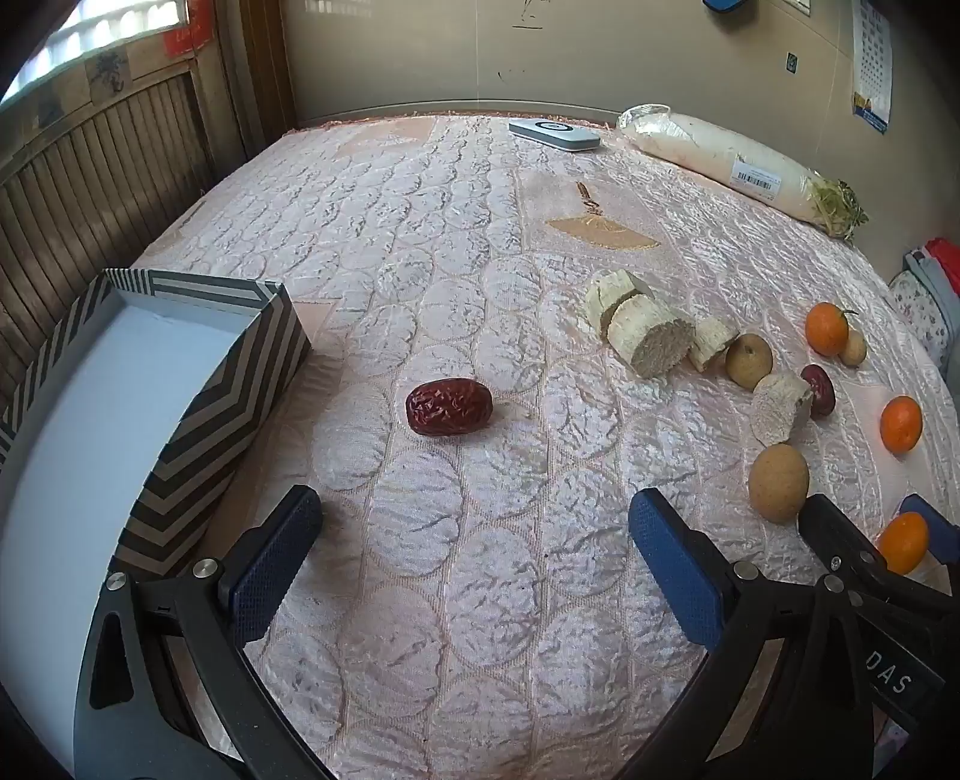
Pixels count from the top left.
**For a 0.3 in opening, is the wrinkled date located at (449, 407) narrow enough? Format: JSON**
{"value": false}

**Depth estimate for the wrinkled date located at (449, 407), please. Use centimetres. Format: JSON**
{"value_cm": 11.9}

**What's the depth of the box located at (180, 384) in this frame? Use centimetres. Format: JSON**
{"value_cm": 14.0}

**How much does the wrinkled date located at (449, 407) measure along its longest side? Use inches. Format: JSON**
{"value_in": 1.1}

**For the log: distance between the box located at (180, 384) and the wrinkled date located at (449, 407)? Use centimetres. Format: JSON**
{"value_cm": 13.8}

